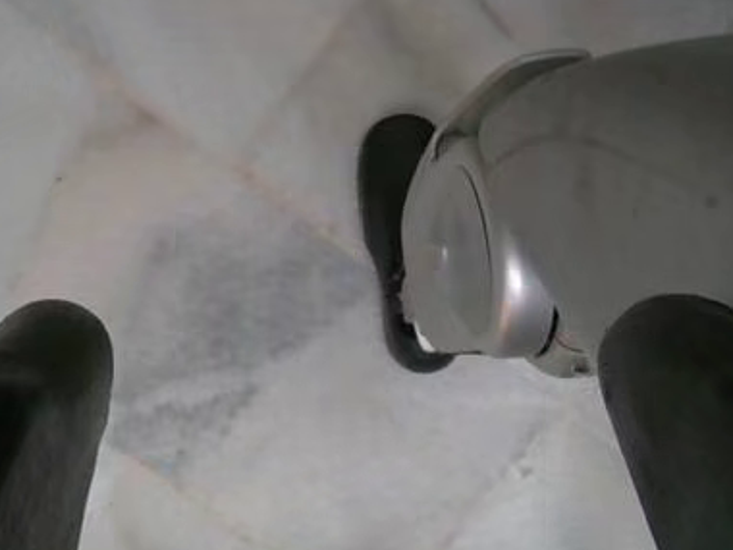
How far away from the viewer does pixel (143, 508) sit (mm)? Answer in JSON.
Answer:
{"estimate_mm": 632}
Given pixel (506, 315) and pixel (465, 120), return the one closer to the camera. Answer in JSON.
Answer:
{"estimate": "pixel (506, 315)"}
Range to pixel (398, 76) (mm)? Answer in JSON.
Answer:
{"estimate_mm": 585}
